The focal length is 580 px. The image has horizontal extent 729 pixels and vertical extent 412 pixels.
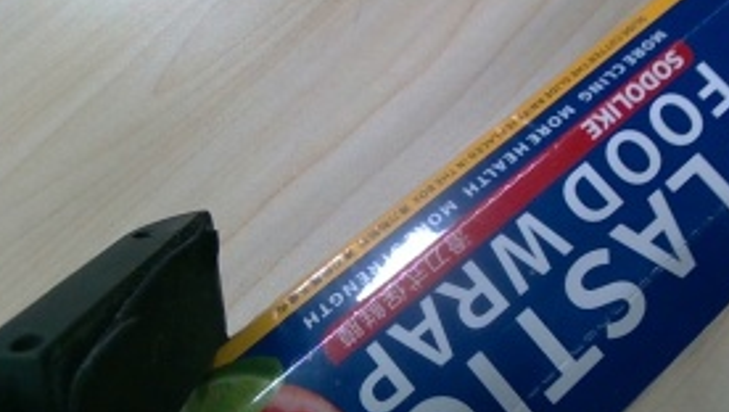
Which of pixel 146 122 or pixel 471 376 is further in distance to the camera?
pixel 146 122

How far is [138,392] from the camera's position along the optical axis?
7.4 centimetres

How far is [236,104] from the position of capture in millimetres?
171

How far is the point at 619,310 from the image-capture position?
0.287 ft

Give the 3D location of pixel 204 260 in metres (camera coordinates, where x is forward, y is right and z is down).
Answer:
(0.091, -0.024, 0.008)

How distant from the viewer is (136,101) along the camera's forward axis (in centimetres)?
17.4

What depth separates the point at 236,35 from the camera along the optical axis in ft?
0.585

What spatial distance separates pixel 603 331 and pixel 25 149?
16.2cm

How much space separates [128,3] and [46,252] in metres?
0.079

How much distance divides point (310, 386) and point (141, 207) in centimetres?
9.5

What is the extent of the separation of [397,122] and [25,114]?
0.351ft

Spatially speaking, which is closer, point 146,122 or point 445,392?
point 445,392

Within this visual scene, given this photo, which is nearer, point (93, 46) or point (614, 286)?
point (614, 286)

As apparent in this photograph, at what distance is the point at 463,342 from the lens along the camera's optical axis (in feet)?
0.290

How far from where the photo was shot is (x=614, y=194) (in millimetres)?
91

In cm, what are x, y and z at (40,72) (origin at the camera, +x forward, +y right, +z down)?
(18.1, -9.4, -3.9)

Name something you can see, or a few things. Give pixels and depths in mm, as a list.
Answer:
- plastic wrap box [616, 196]: 91 mm

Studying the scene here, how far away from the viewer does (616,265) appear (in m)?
0.089
